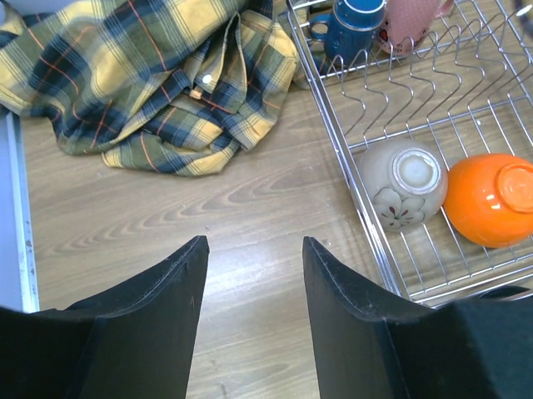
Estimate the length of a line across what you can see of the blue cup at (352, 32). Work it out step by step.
Real size ~ 8.7 cm
Endpoints: (311, 32), (376, 32)
Size in pixels = 376 - 311 = 65 px
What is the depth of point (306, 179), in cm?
43.5
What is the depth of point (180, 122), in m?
0.423
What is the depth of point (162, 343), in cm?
8.7
